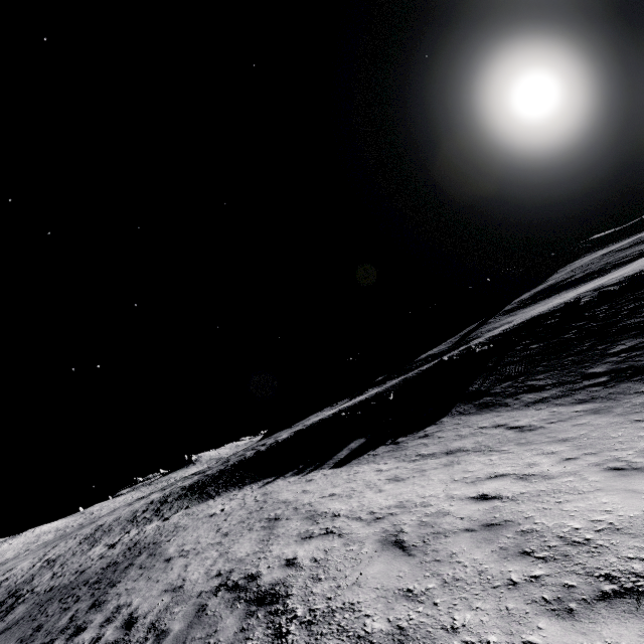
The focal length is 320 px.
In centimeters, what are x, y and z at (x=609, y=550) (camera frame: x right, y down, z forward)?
(323, 257, 362)

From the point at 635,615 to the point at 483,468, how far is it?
5.20 m

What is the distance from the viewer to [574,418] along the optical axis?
343 inches

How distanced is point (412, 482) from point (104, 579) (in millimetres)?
13167

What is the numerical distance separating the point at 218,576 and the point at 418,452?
725 centimetres

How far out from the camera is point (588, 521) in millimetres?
4258

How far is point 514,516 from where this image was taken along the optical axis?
16.7 feet

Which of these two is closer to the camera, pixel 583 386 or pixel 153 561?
pixel 583 386

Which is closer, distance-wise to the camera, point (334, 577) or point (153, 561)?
point (334, 577)

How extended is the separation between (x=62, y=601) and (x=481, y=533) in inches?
646

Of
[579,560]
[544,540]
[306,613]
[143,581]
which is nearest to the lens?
[579,560]

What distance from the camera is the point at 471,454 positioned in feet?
30.2

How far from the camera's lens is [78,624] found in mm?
8898

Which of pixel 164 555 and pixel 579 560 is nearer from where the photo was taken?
pixel 579 560

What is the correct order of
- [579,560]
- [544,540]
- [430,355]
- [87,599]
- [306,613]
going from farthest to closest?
[430,355] → [87,599] → [306,613] → [544,540] → [579,560]

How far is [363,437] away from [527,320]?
48.7 feet

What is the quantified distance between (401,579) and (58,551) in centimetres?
3148

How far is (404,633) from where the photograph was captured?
3635 millimetres

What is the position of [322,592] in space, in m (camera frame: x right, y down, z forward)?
(0.01, 4.34, 5.17)

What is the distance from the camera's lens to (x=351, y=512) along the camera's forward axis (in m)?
8.21

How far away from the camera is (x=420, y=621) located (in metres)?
3.72

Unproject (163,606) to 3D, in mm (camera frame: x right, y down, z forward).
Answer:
(-3628, 6507, 7371)

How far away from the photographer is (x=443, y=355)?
34.7 metres
